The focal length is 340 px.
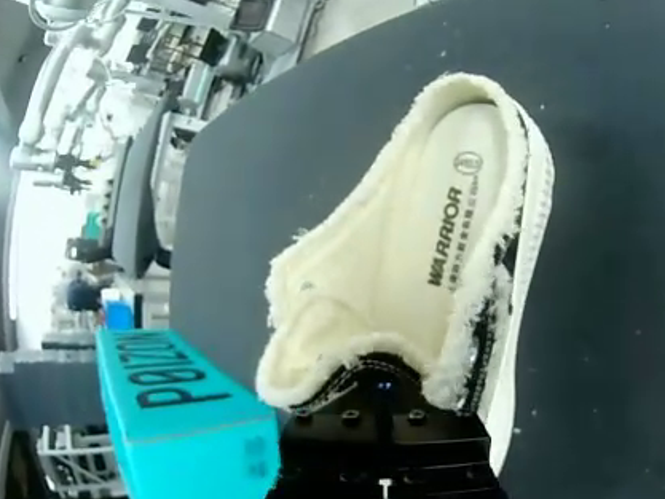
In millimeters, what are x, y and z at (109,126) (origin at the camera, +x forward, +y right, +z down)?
(3338, -2848, -1520)

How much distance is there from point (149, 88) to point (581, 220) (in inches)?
159.49

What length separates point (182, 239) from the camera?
0.564 metres

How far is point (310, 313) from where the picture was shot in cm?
12.7

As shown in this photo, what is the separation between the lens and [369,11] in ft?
4.479

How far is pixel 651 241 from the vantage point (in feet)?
0.338

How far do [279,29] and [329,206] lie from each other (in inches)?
68.52

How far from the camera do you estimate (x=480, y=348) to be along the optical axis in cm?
9.2

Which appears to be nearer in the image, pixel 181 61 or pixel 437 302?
pixel 437 302

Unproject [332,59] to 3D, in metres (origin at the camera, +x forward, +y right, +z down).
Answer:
(0.297, -0.006, -0.188)

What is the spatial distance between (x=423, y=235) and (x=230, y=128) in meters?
0.411

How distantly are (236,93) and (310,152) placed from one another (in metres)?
2.245

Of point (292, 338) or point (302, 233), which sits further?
point (302, 233)

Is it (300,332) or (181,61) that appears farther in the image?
(181,61)

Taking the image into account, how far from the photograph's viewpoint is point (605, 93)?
4.74 inches

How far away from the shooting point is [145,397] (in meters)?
0.278

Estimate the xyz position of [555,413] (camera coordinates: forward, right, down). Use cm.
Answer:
(12.9, 11.1, 8.4)

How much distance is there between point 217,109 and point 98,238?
276.1 centimetres

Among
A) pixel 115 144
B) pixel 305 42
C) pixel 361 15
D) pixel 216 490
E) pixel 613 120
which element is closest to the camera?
pixel 613 120

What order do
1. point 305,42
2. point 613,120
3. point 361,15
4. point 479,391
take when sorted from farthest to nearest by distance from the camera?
1. point 305,42
2. point 361,15
3. point 613,120
4. point 479,391

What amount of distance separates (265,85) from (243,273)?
24.2 cm

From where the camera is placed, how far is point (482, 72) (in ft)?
0.585

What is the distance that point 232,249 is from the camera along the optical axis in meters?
0.397
